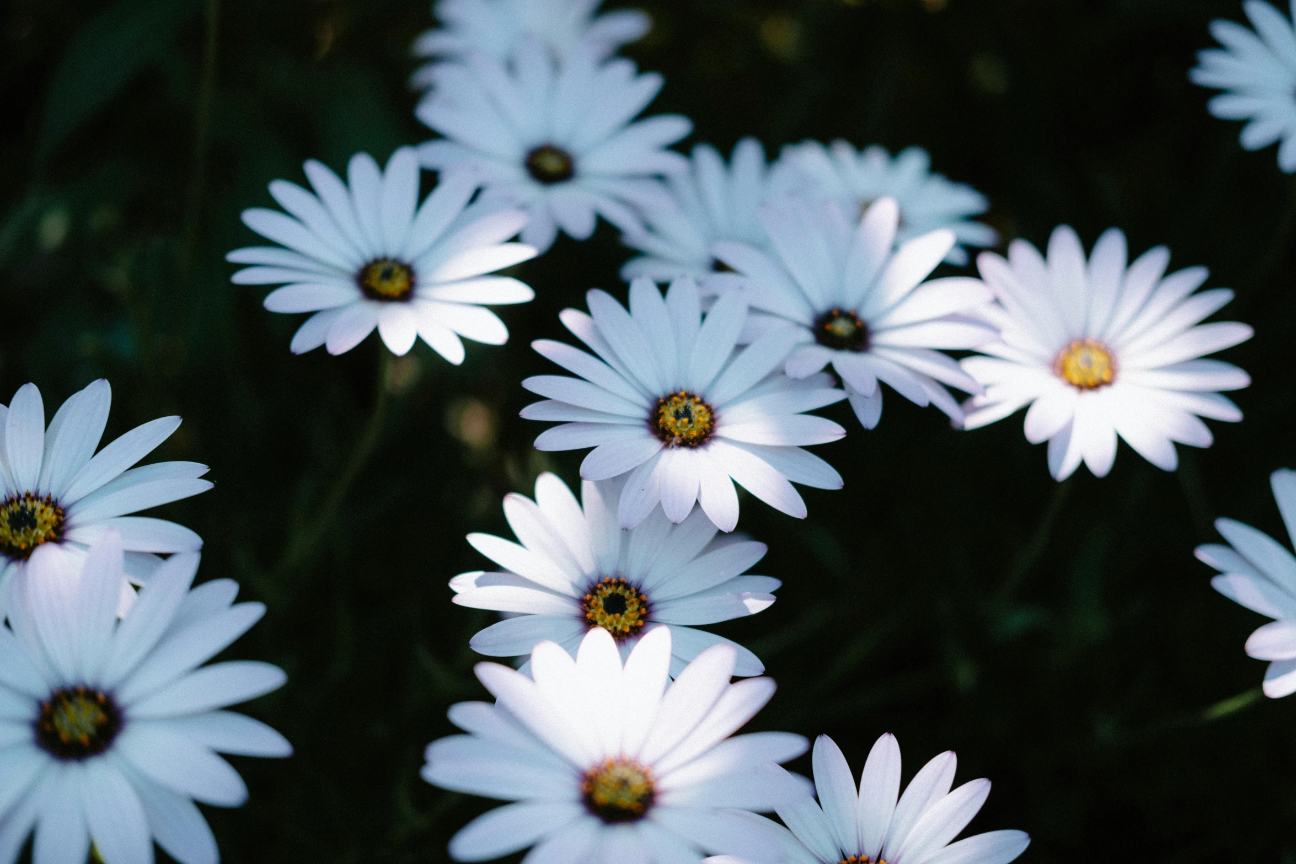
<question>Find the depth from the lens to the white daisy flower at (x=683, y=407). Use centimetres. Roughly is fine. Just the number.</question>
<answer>31</answer>
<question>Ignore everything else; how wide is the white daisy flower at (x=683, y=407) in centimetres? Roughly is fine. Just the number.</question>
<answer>6</answer>
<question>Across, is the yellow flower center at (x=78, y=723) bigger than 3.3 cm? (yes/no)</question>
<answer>no</answer>
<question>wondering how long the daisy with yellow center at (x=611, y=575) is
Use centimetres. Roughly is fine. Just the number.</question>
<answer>6</answer>
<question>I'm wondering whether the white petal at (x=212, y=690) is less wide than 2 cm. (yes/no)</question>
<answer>yes</answer>
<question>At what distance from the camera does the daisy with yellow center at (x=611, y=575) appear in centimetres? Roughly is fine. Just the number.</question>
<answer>30</answer>
